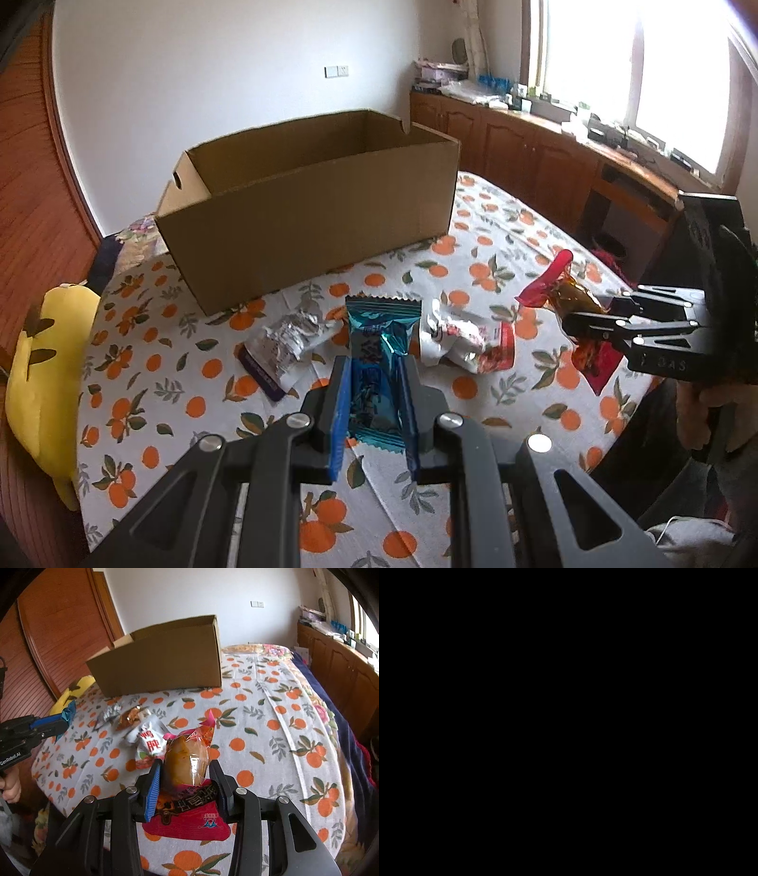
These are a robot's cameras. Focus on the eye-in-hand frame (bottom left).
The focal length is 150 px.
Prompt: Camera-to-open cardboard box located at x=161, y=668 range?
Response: approx. 261 millimeters

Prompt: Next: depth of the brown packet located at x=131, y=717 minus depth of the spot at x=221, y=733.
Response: approx. 47 millimeters

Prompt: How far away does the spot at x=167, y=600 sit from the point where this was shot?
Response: approx. 1389 millimeters

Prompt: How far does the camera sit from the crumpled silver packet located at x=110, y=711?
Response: approx. 267 millimeters

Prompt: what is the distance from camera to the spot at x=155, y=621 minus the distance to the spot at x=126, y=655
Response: approx. 1400 millimeters

